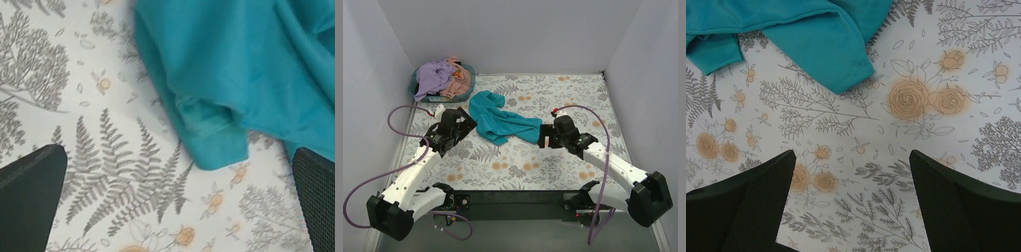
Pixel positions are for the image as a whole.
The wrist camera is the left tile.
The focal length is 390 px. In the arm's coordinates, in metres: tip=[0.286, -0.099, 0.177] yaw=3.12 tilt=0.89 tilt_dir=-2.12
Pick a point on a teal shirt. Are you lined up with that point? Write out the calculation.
Teal shirt: at (257, 36)
Going straight down, the gripper lands at: (64, 107)
Gap right in the picture ≈ 0.145 m
Gap up in the picture ≈ 0.052 m
Picture right, in the arm's axes = (cos(yaw), sin(yaw)) = (cos(3.12), sin(3.12)) = (-1.000, 0.022)
Picture up, in the arm's axes = (-sin(yaw), cos(yaw)) = (-0.022, -1.000)
Move = gap right * picture right + gap up * picture up = 0.145 * (-1.000, 0.022) + 0.052 * (-0.022, -1.000) = (-0.146, -0.049) m
New position = tip + move = (0.286, -0.099) + (-0.146, -0.049) = (0.140, -0.148) m
Distance to move = sqrt((-0.146)^2 + (-0.049)^2) = 0.154 m
Lined up (within 0.02 m)? 0.154 >= 0.02, so no
